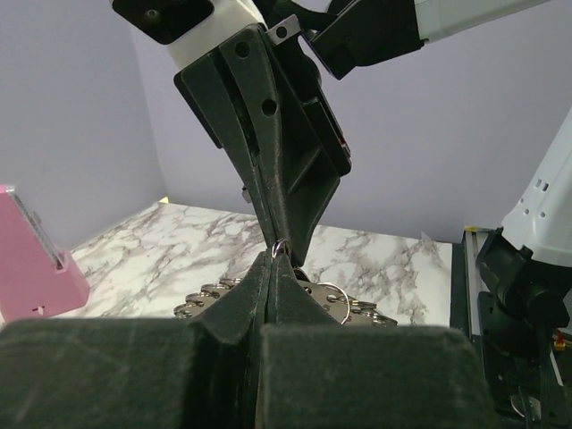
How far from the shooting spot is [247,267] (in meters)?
0.624

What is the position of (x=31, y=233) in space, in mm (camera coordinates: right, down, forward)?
(-366, 21, 493)

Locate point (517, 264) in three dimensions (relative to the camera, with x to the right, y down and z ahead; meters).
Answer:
(0.231, 0.046, 0.348)

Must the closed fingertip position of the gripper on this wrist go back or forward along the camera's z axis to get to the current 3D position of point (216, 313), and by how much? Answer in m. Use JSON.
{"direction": "back", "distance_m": 0.065}

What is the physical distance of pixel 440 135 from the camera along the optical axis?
0.634 meters

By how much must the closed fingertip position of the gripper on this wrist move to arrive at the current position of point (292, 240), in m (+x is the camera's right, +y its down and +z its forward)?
(0.008, -0.008, 0.013)

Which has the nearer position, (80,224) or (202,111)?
(202,111)

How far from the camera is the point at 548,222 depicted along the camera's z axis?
0.326 m

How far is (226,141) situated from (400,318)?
396 mm

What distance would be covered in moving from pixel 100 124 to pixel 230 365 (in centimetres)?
82.5

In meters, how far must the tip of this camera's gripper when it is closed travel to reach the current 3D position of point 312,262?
0.485

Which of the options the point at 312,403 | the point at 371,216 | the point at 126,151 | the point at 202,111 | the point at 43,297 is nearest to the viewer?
the point at 312,403

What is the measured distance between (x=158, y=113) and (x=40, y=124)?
0.274 m

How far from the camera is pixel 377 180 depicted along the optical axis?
71.8 cm

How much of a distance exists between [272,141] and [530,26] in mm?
562

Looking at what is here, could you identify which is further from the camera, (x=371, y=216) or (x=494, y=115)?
(x=371, y=216)

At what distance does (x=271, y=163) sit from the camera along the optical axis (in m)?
0.174

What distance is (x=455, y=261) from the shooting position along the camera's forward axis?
60.7 centimetres

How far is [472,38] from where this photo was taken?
551mm

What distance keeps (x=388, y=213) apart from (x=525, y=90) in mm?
316

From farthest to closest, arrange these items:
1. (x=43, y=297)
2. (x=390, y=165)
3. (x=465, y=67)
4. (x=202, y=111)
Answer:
(x=390, y=165)
(x=465, y=67)
(x=43, y=297)
(x=202, y=111)

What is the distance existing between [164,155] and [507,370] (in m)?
0.838

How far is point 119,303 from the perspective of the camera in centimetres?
55.2

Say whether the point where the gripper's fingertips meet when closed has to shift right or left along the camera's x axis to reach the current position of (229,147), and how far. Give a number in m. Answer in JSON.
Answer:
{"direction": "left", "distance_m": 0.025}

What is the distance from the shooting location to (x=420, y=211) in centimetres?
71.2

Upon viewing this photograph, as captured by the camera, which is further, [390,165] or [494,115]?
[390,165]

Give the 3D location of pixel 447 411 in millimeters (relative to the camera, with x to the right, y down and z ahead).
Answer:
(13, 16, 29)
